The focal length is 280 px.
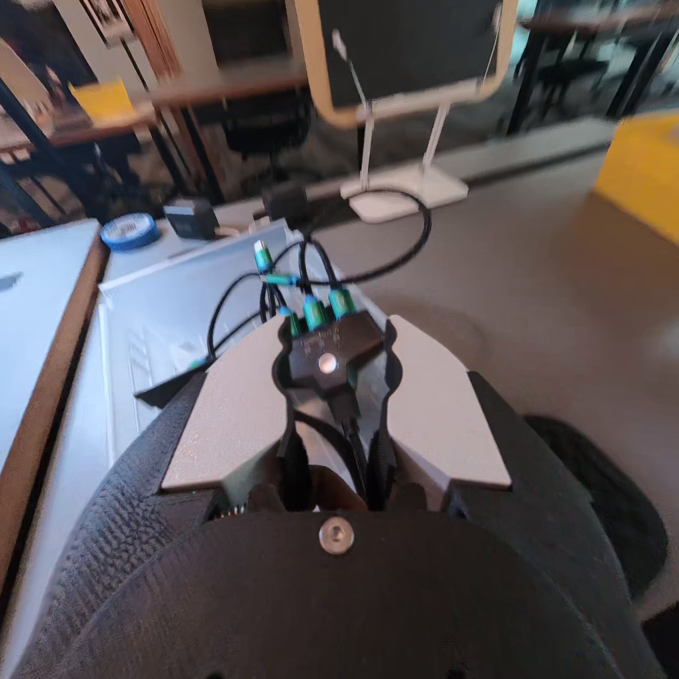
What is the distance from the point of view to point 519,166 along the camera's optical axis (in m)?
0.622

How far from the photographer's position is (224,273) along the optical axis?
0.350 meters

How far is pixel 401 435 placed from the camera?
71mm

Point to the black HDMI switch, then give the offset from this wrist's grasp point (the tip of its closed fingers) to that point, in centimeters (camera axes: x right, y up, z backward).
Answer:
(332,352), offset (-0.5, -2.0, -8.0)

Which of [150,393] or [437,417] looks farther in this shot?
[150,393]

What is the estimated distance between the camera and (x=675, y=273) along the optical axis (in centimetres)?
37.8

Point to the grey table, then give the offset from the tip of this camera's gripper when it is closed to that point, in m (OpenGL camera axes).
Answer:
[533,294], offset (0.256, 0.051, -0.233)

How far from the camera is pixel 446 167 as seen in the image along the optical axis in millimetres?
651

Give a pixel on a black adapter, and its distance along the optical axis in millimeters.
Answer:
(189,220), 502 millimeters

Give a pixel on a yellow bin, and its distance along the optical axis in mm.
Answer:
(646, 172), 435 mm

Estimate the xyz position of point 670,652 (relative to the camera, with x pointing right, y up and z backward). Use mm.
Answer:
(203, -192, -175)

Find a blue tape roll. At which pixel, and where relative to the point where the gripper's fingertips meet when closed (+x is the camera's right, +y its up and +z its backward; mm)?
(130, 231), offset (-390, 192, -389)

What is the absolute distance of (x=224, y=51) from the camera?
1785mm

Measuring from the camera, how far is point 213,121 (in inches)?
54.33

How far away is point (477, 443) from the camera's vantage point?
69 mm

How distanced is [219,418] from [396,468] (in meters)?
0.048

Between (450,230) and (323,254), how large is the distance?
31.2 centimetres

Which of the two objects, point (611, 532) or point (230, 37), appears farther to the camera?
point (230, 37)

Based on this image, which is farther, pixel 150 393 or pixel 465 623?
pixel 150 393

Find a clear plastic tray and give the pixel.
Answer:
(154,330)

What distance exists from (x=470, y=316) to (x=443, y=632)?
362 mm

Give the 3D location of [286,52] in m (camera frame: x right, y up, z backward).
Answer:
(-0.334, 1.827, -1.813)

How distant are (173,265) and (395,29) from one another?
44.4 cm
